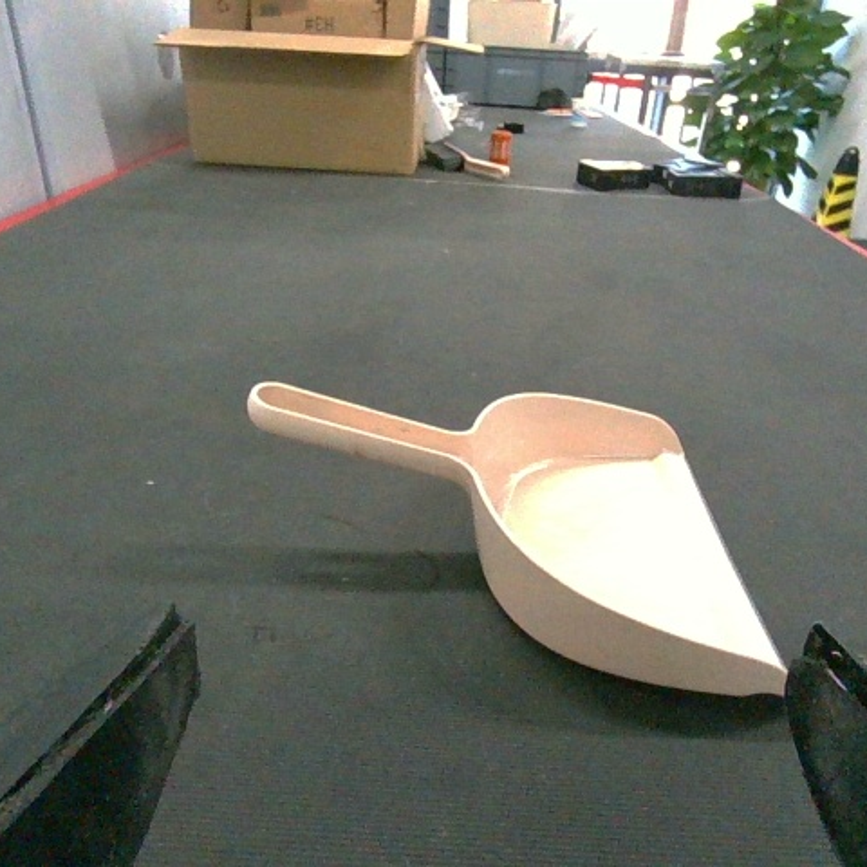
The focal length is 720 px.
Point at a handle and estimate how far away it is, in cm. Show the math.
Position in the image: (286, 410)
Opposite edges: (247, 400), (465, 460)
Span in the image = sqrt((465 - 247)^2 + (460 - 400)^2) = 226 px
Physical span: about 12.3 cm
Distance = focal length * physical span / span in the image = 720 * 12.3 / 226 = 39.2 cm
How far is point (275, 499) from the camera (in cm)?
46.4
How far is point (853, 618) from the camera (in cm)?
38.5
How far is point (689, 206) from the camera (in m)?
1.341
